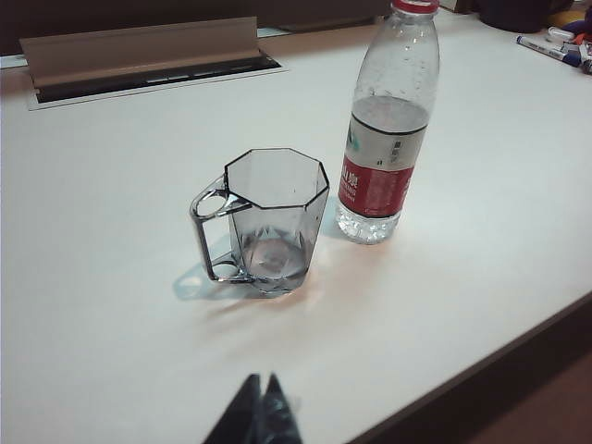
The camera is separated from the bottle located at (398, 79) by 310 mm.
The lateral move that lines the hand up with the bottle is 76 mm to the right.
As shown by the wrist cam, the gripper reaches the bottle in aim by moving up.
